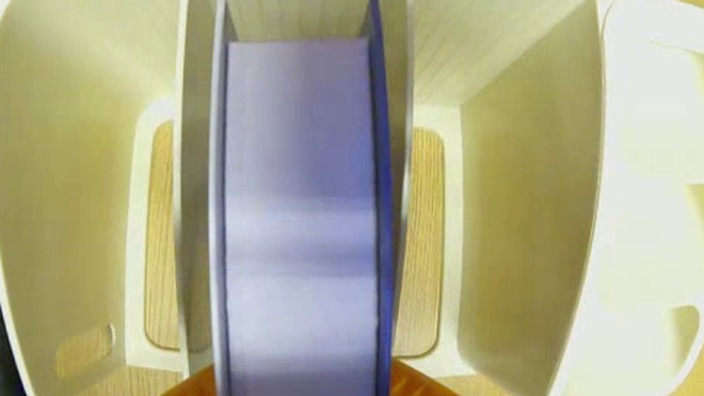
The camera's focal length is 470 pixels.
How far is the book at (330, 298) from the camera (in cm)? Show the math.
Actual size ≈ 3.8 cm
Edge pixels: (213, 301), (395, 297)
Size in the image = √((395 - 213)² + (301 - 297)²) = 182 px
Distance from the camera = focal length × actual size / size in the image = 470 × 3.8 / 182 = 9.8 cm
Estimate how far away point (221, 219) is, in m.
0.10
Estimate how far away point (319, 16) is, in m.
0.19
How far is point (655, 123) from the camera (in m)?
0.15
